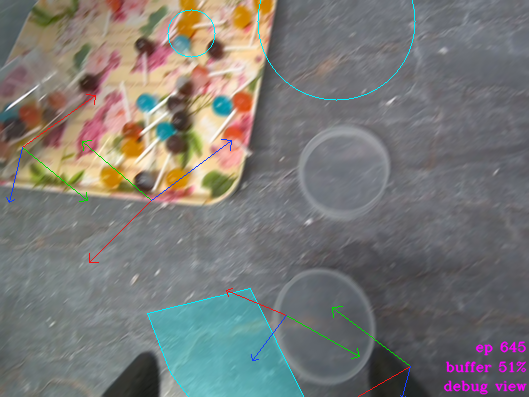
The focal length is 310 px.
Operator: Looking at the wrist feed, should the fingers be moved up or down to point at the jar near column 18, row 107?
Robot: up
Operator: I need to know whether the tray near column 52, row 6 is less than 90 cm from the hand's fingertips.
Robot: yes
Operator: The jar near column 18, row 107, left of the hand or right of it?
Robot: left
